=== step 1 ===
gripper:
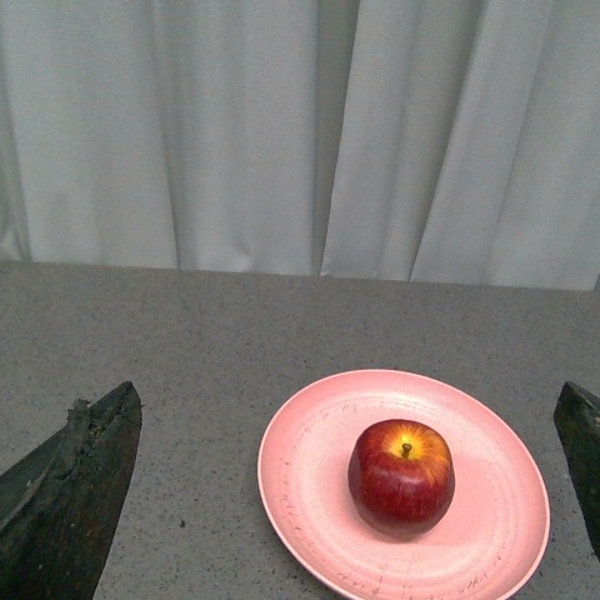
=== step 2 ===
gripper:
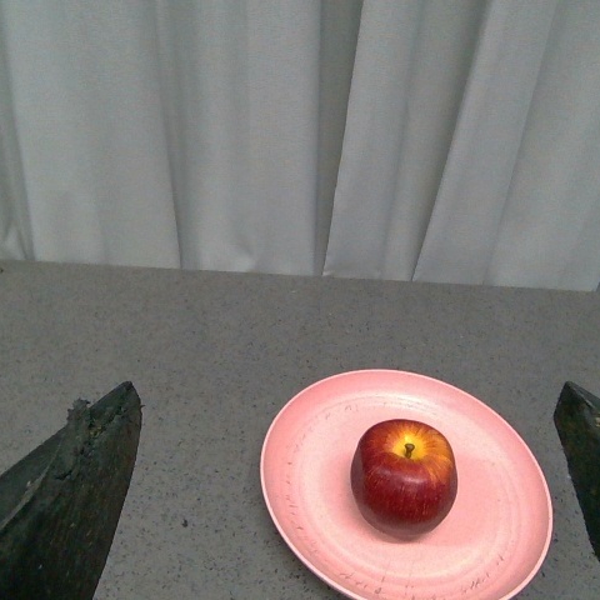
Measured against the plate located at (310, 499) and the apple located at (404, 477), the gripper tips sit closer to the apple.
